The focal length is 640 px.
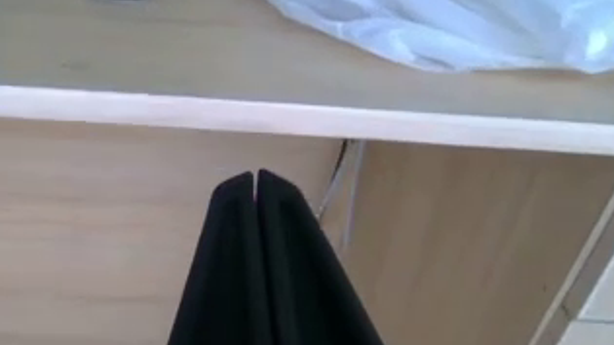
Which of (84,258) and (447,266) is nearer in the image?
(447,266)

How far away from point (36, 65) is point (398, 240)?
18.97 inches

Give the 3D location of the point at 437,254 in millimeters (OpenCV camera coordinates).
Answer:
(121, 81, 628)

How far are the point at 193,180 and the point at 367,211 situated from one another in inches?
9.59

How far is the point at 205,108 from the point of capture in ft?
1.072

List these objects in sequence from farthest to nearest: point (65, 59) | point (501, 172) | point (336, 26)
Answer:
point (501, 172), point (336, 26), point (65, 59)

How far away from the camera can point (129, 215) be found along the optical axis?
0.889m

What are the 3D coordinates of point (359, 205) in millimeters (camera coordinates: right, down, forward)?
(63, 46, 841)

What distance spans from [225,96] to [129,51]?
0.073 meters

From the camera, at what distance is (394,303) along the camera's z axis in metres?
0.728

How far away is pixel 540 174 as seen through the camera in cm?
48.8

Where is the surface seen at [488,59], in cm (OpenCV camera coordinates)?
(10.0, -6.3, 38.5)

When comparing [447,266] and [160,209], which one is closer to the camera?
[447,266]

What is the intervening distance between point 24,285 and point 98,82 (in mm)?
739

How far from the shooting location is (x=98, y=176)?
0.843 meters

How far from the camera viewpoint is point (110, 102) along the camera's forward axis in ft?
1.041

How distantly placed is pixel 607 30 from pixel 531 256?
0.676 ft

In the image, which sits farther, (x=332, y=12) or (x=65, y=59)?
(x=332, y=12)

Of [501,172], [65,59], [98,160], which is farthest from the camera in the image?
[98,160]

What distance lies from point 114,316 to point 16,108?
0.770 m

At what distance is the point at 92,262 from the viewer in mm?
929

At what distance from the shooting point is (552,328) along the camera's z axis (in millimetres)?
481

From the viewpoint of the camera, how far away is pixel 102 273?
94.8 centimetres
